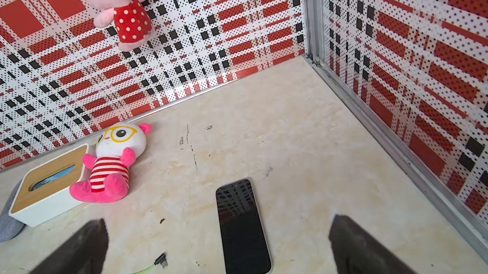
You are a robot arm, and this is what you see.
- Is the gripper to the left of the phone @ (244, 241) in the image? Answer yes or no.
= Yes.
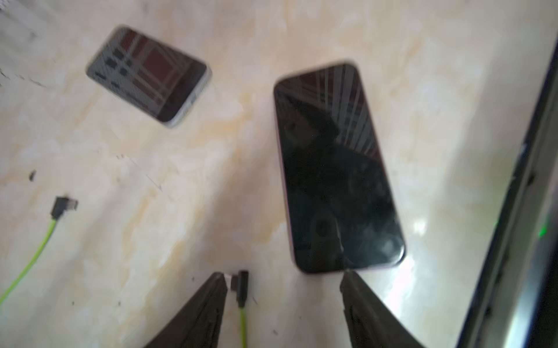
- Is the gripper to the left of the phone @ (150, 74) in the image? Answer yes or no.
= No.
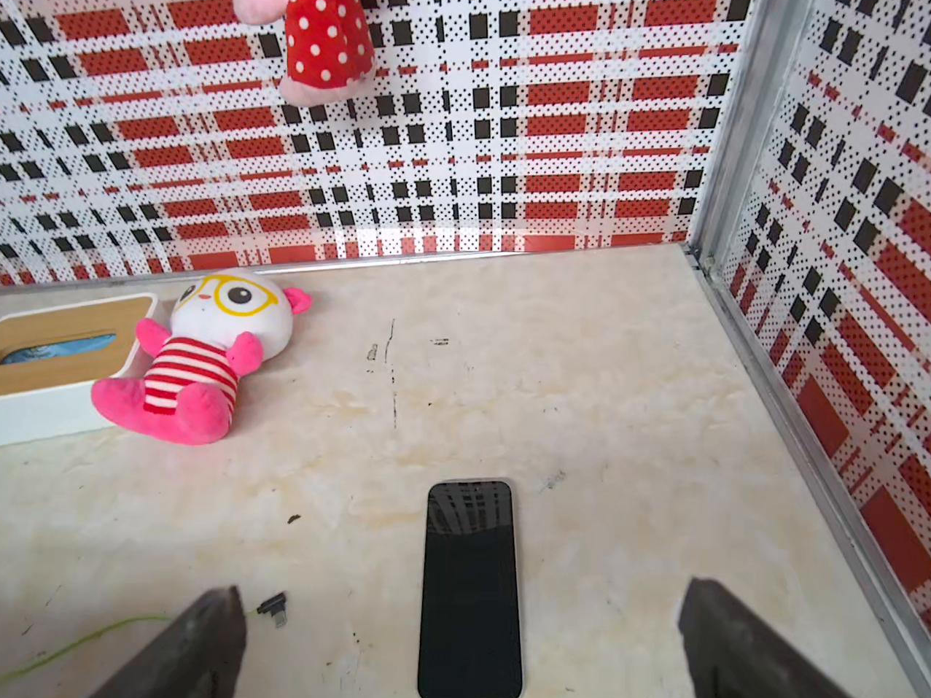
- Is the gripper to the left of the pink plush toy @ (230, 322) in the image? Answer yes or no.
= No.
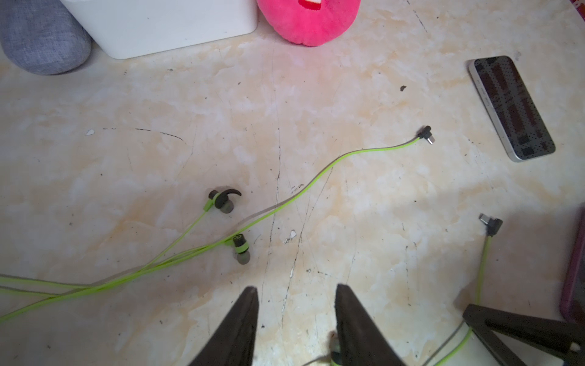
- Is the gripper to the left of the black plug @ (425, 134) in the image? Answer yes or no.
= Yes.
